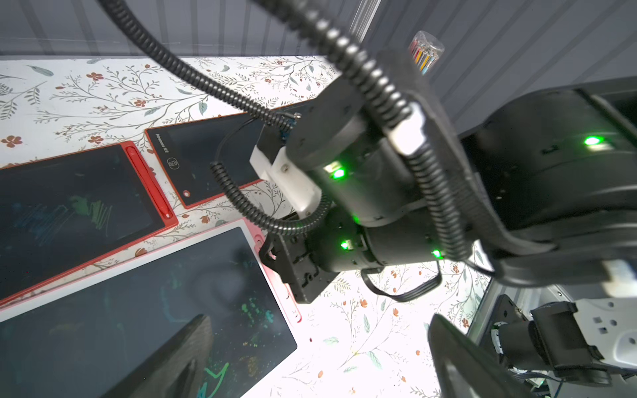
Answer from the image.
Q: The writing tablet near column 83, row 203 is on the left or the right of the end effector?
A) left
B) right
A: A
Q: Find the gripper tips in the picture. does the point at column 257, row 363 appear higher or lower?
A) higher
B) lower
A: B
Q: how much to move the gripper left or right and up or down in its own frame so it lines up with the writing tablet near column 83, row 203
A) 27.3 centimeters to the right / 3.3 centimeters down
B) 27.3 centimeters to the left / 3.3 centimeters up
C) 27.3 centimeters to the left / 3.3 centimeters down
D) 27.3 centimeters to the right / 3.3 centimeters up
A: C
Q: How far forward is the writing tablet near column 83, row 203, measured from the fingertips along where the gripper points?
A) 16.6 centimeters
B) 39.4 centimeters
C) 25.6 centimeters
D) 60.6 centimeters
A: A
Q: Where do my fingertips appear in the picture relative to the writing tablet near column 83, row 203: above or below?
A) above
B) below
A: B
